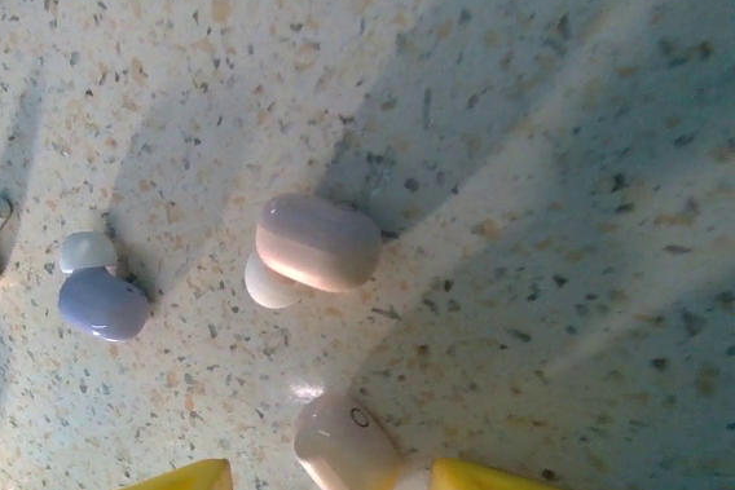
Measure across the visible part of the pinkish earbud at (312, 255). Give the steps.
Physical span ≈ 2.0 cm
Edges: (255, 242), (374, 271)
Apparent span = √((374 - 255)² + (271 - 242)²) = 122 px
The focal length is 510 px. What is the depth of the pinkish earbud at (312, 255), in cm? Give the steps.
Distance = focal length · physical span / apparent span = 510 · 2.0 / 122 = 8.4 cm
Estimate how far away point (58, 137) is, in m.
0.121
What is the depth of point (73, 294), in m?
0.111
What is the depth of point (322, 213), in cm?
8.0
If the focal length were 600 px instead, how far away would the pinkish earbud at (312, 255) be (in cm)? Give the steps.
Distance = focal length · physical span / apparent span = 600 · 2.0 / 122 = 9.8 cm
